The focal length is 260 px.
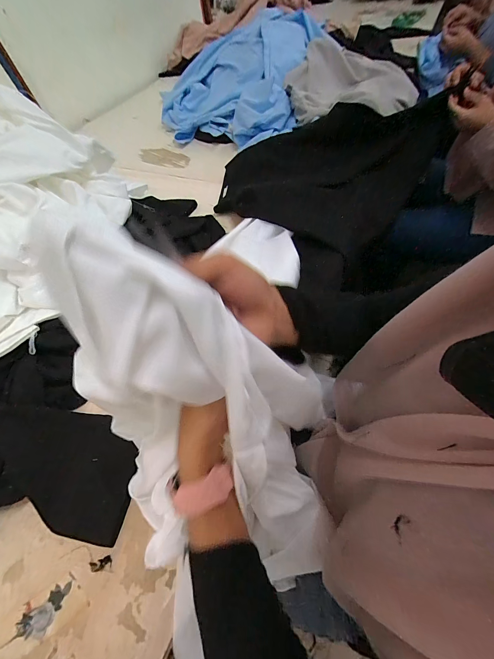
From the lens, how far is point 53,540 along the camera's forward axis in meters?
0.336

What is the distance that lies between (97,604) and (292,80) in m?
1.169

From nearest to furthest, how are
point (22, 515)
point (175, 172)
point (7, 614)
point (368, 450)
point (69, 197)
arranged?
1. point (368, 450)
2. point (7, 614)
3. point (22, 515)
4. point (69, 197)
5. point (175, 172)

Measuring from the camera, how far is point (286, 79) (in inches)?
30.20

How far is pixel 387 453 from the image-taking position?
0.218 metres

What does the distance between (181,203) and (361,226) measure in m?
0.508

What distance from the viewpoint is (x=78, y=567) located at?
317mm

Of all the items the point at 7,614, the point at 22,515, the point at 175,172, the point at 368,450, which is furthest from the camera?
the point at 175,172

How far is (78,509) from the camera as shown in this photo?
0.344m

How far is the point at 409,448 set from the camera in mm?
197

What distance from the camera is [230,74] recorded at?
0.850 m

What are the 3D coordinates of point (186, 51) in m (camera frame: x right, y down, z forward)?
(-0.298, -1.372, 1.307)

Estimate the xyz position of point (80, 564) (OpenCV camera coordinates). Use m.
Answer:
(-0.200, 0.282, 0.318)

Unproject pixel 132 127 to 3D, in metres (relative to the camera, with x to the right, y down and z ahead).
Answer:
(-0.457, -0.804, 1.056)

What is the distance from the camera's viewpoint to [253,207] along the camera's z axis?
2.410 feet

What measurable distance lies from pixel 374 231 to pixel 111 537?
878 mm

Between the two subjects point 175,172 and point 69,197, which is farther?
point 175,172

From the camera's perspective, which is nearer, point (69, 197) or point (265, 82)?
point (69, 197)

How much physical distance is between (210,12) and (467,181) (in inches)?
79.24

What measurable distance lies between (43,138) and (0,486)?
589mm

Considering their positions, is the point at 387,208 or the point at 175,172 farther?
the point at 175,172

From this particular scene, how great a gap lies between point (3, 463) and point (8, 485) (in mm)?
29

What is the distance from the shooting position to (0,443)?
1.118ft
